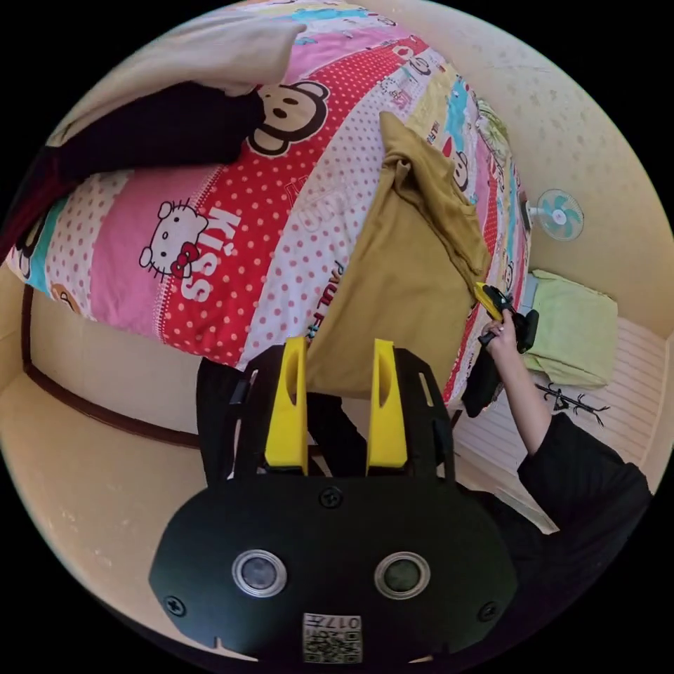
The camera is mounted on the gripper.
Question: Quick one: depth of the spot at (225,237)? Tell me briefly.
Answer: Close to 17.1cm.

Question: Which is farther from the spot the photo was taken from, the spot at (354,208) or the spot at (262,222)? Tell me briefly.
Answer: I think the spot at (354,208).

Question: How far from the spot at (225,237) is the spot at (262,222)? Tell me briefly.
Answer: Looks like 4.4cm.

Question: I need to know: is the spot at (170,319) nearer the camera than the spot at (332,274) is? Reply YES or NO.
Answer: YES

Question: Estimate depth: the spot at (321,198). Tell me briefly.
Answer: 21.6cm.

Question: How far is the spot at (287,443) from where the picture was taken? Tell me briefly.
Answer: 6.6cm from the camera.

